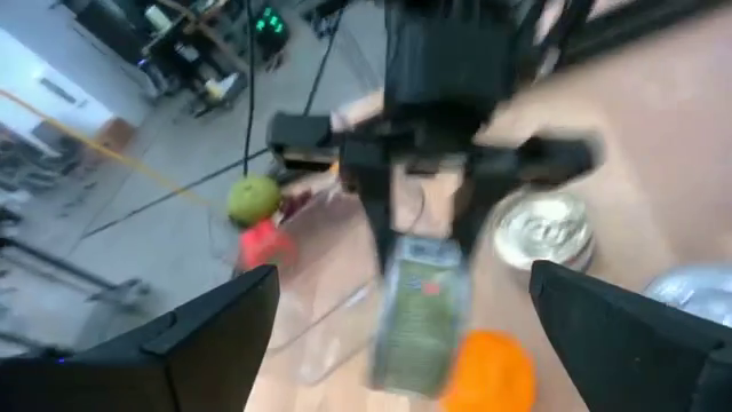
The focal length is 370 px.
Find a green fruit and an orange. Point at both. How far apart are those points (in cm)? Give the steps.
Green fruit: pixel (255, 196), depth ~ 54.3 cm
Orange: pixel (492, 387), depth ~ 24.7 cm
Gap in the image plane ~ 28.5 cm
Depth gap = 54.3 - 24.7 = 29.6 cm
Straight-line distance = sqrt(gap in the image plane**2 + depth gap**2) = sqrt(28.5**2 + 29.6**2) = 41.1 cm
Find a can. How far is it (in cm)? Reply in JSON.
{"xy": [542, 230], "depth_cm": 32.3}
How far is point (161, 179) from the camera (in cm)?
386.4
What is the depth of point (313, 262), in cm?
52.8
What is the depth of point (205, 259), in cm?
234.3
